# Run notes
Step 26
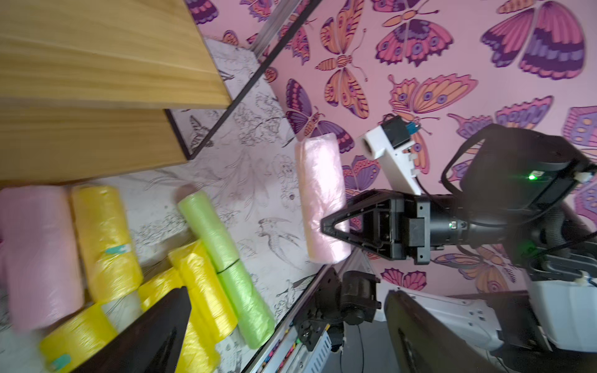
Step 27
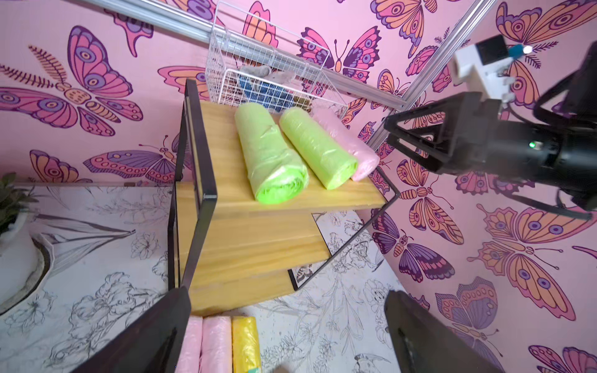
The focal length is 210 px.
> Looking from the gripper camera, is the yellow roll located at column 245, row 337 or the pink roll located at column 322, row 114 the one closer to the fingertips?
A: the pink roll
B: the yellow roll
A
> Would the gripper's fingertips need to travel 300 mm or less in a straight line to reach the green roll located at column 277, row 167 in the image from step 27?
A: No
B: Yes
B
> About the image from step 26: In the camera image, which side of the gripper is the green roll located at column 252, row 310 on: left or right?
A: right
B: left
B
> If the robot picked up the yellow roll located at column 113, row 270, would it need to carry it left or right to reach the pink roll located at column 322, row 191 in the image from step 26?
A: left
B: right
B
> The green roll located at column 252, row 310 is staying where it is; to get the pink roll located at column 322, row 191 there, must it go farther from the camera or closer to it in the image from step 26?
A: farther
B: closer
A
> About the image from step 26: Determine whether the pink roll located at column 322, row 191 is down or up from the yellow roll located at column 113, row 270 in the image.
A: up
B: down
A
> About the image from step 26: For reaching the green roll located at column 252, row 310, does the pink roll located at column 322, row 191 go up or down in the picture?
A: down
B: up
A
